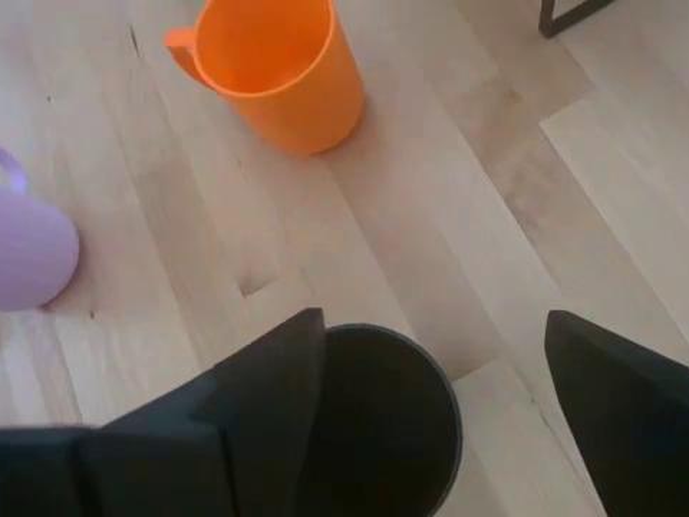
Between the claim that the lilac mug seen at (9, 236) is further left than the orange mug seen at (261, 49) and the claim that the orange mug seen at (261, 49) is further left than the lilac mug seen at (9, 236), which is mistaken, the first claim or the second claim?
[A] the first claim
[B] the second claim
=> [B]
Which direction would be a mistaken instruction for sliding from the orange mug seen at (261, 49) over to the lilac mug seen at (9, 236) in this image, left or right?
[A] left
[B] right
=> [B]
Scanning the photo bottom row first and moving up, which gets encountered earlier, the lilac mug seen at (9, 236) or the orange mug seen at (261, 49)?
[A] the lilac mug
[B] the orange mug
=> [A]
